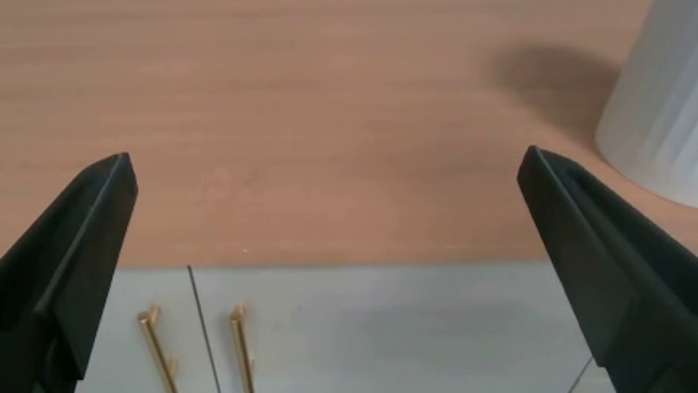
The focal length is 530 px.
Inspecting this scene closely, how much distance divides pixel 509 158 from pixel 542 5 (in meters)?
0.403

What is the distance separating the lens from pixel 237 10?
29.51 inches

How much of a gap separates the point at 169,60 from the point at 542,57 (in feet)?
1.511

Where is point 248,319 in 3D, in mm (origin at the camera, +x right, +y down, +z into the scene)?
(-90, 109, 457)

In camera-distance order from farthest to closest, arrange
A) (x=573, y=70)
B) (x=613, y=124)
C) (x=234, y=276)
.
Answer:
(x=573, y=70)
(x=613, y=124)
(x=234, y=276)

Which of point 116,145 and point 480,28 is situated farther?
point 480,28

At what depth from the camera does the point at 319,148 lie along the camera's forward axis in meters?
0.502

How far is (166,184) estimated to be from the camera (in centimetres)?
45.1

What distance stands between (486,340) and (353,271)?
19.7 cm

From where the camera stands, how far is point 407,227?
42.9 cm

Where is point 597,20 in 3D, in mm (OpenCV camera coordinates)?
(344, -246, 766)

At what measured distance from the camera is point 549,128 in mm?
549

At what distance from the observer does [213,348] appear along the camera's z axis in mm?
493

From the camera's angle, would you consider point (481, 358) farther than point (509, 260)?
Yes

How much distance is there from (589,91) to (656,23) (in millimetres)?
173

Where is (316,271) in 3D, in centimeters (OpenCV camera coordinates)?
(-2.7, 5.8, 40.5)

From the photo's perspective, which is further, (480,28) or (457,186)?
(480,28)

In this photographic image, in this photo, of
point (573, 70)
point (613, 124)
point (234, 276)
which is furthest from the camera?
point (573, 70)

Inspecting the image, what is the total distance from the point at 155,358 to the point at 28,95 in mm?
330

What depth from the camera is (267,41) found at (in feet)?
2.210

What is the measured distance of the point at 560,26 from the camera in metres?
0.741

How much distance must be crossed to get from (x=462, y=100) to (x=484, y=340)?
0.250 metres

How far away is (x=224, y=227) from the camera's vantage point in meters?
0.415
